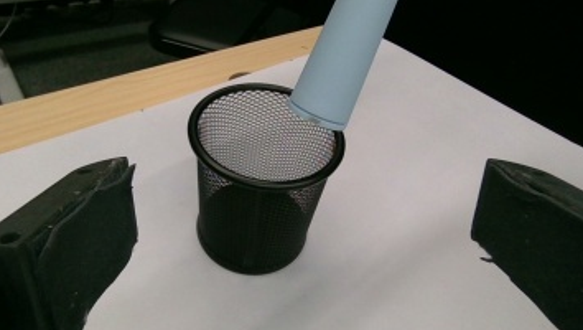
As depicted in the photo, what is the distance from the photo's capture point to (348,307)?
9.56 inches

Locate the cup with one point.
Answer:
[264,180]

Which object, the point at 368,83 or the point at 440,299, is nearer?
the point at 440,299

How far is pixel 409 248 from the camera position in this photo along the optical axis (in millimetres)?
287

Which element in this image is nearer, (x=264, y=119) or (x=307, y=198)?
(x=307, y=198)

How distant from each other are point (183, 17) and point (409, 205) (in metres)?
0.92

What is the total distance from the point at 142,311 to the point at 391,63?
17.37 inches

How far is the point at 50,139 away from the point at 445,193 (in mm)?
360

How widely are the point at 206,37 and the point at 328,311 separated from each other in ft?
2.85

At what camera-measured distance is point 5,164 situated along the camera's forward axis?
277 mm

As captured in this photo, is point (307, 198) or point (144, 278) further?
point (144, 278)

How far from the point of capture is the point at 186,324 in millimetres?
216

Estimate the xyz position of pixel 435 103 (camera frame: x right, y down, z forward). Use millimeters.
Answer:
(180, -77, 453)

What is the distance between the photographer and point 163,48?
37.21 inches

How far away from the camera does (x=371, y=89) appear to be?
45.0 centimetres

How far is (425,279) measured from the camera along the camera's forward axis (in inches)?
10.59

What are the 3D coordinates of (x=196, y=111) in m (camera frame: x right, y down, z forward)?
(-0.055, -0.031, 0.205)

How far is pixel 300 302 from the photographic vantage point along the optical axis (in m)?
0.24
